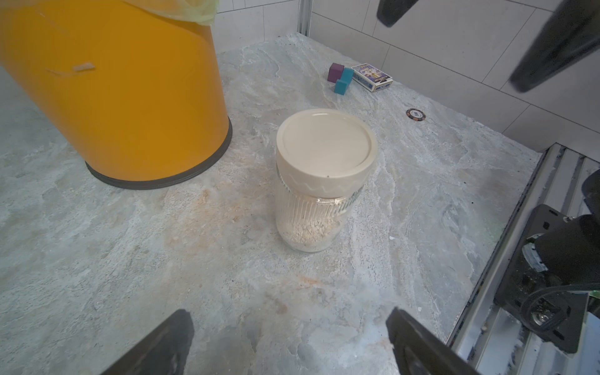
Going straight from the round cream lid at pixel column 325, row 143 to the card box at pixel column 371, row 77 covers 44.2cm.
Along the camera's viewing axis, the poker chip at pixel column 416, row 114 is 45.6cm out.
As far as I can tell, the card box at pixel column 371, row 77 is 50.5cm from the camera.
The range from the camera to the spot at pixel column 263, row 242 is 26.4cm.
Depth-wise, the spot at pixel column 290, row 80 exceeds the round cream lid at pixel column 325, row 143 by 33.9cm.
